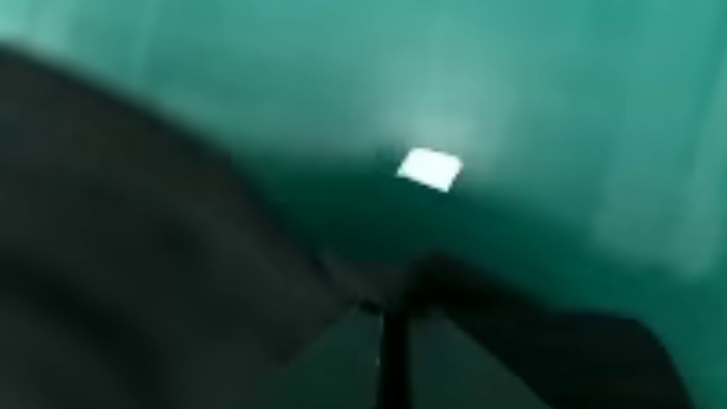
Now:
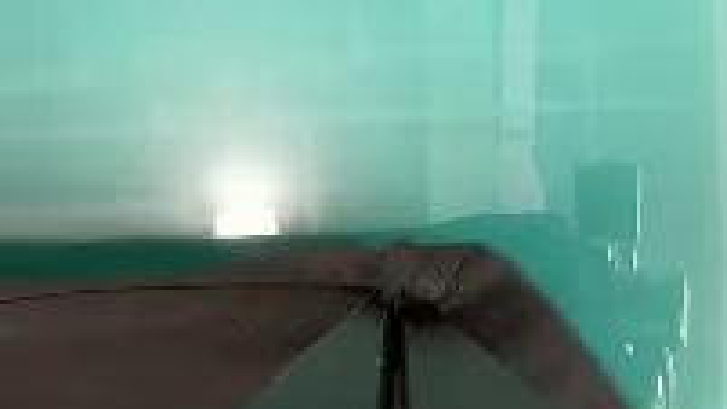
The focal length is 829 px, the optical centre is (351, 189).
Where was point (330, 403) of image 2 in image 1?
on the gripper
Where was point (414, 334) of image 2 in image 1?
on the gripper
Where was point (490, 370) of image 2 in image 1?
on the gripper
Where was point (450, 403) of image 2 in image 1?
on the gripper
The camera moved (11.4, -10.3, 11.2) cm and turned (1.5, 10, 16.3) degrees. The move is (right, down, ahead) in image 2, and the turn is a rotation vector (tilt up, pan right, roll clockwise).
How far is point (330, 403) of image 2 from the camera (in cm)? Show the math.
Same point in image 1: it moves with the camera, so can't triangulate
Estimated depth ≈ 11.6 cm
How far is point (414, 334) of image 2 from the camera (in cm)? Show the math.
Same point in image 1: it moves with the camera, so can't triangulate
Estimated depth ≈ 14.4 cm
